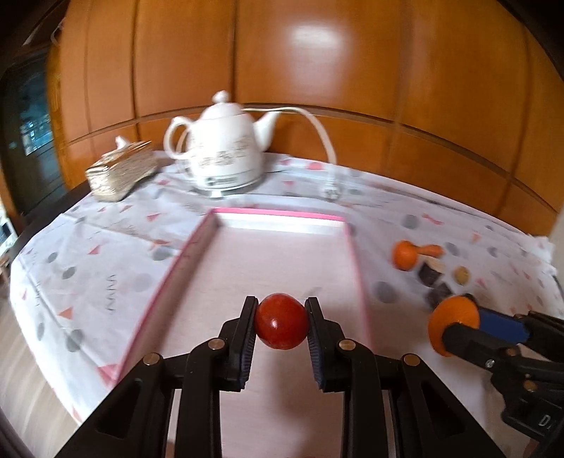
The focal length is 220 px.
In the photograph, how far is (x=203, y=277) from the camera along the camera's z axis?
0.761ft

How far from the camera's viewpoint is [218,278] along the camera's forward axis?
9.15 inches

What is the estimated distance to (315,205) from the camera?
33.6 centimetres

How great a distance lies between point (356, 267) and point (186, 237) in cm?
22.9

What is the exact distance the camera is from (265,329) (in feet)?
0.326

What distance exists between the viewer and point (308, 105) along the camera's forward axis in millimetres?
412

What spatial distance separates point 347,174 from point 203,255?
34.7 centimetres

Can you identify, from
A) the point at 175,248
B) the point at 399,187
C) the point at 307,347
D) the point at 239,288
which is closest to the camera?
the point at 307,347

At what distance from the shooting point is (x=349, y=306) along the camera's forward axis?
0.677ft

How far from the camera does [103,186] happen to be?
37.0 cm

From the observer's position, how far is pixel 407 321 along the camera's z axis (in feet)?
0.633

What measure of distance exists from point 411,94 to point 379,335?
47.6 centimetres

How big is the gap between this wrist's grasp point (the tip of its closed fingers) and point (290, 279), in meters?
0.106

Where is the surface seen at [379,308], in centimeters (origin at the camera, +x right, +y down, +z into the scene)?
(10.6, 6.7, 20.6)

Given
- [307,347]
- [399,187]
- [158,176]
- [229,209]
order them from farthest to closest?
[158,176]
[399,187]
[229,209]
[307,347]

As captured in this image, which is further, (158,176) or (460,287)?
(158,176)

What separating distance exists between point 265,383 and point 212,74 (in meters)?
0.619

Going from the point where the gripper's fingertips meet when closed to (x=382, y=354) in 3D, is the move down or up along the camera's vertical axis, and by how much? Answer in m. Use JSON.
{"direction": "down", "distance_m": 0.066}

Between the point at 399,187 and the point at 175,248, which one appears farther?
the point at 399,187

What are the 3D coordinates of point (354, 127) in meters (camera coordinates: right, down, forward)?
(0.165, -0.264, 0.413)

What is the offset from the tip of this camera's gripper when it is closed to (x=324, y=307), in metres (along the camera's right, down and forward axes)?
(0.044, 0.026, 0.076)

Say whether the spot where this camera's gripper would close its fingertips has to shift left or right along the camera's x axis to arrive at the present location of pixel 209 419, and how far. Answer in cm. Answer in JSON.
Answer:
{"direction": "left", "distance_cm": 1.9}

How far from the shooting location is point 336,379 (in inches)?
2.58

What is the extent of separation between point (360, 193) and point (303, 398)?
0.396 m

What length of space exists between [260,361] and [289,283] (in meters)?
0.093

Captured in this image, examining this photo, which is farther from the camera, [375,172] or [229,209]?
[375,172]

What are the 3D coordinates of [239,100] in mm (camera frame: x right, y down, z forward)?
(-100, -354, 439)
